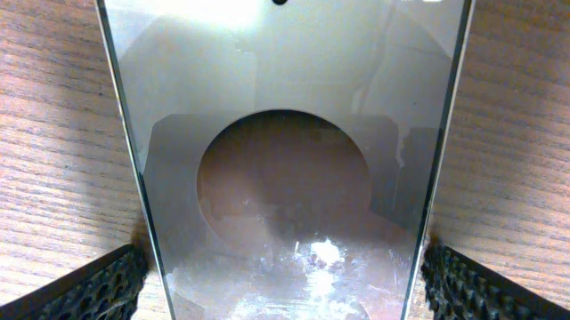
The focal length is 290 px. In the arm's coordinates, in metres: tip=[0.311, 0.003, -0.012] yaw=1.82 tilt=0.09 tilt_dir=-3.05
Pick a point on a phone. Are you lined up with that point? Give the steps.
Phone: at (286, 94)
Going straight down, the gripper lands at: (284, 262)
Gap right in the picture ≈ 0.000 m
Gap up in the picture ≈ 0.056 m
Picture right, in the arm's axes = (cos(yaw), sin(yaw)) = (cos(1.82), sin(1.82)) = (-0.247, 0.969)
Picture up, in the arm's axes = (-sin(yaw), cos(yaw)) = (-0.969, -0.247)
Move = gap right × picture right + gap up × picture up = 0.000 × (-0.247, 0.969) + 0.056 × (-0.969, -0.247) = (-0.054, -0.014) m
New position = tip + move = (0.311, 0.003) + (-0.054, -0.014) = (0.257, -0.011) m
Length of the move = √((-0.054)² + (-0.014)²) = 0.056 m
Lined up (within 0.02 m)? 0.056 ≥ 0.02, so no
